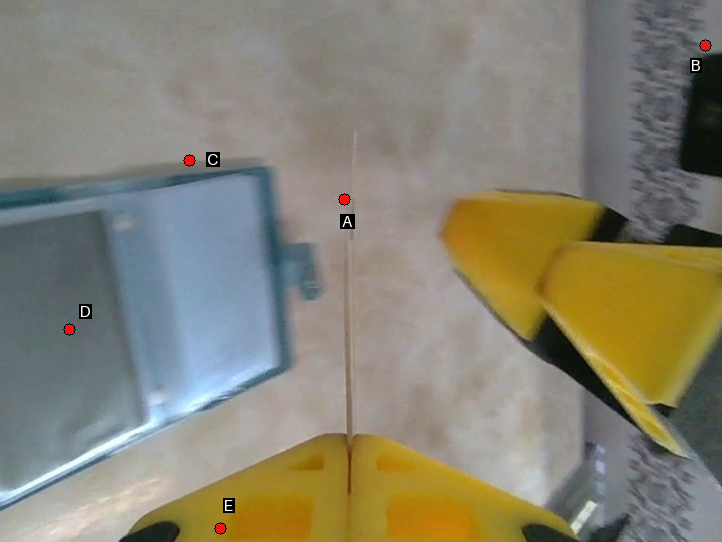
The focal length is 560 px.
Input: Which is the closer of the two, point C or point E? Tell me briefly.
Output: Point E is nearer.
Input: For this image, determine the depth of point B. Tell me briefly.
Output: Estimated at 62.4 cm.
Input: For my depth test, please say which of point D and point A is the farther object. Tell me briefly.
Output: My answer is point A.
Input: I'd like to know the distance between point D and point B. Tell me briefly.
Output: It's about 70.9 cm.
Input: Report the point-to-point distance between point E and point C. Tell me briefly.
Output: I'd say 20.0 cm.
